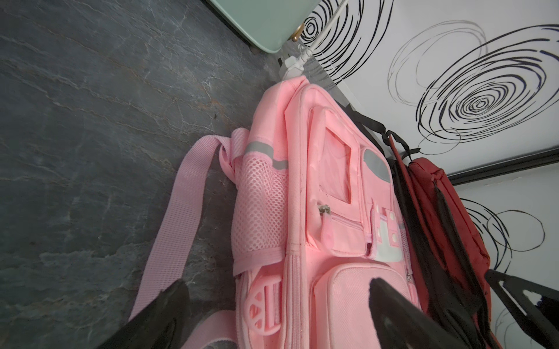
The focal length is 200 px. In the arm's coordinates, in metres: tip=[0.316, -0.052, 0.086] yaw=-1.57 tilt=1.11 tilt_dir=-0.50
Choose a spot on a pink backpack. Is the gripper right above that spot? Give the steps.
Pink backpack: at (319, 236)
Where the gripper would land: (204, 281)
Error right in the picture: about 0.073 m
Error up in the picture: about 0.032 m
Picture right, in the arm's axes = (cos(yaw), sin(yaw)) = (cos(-1.57), sin(-1.57)) = (0.001, -1.000)
Picture up, in the arm's axes = (-sin(yaw), cos(yaw)) = (1.000, 0.001)
Move = error right * picture right + error up * picture up = 0.073 * (0.001, -1.000) + 0.032 * (1.000, 0.001) = (0.032, -0.073) m
Goal = tip + move = (0.316, -0.052) + (0.032, -0.073) = (0.348, -0.125) m
Distance to move = sqrt(0.032^2 + (-0.073)^2) = 0.080 m
Lined up (within 0.02 m)? 0.080 >= 0.02, so no
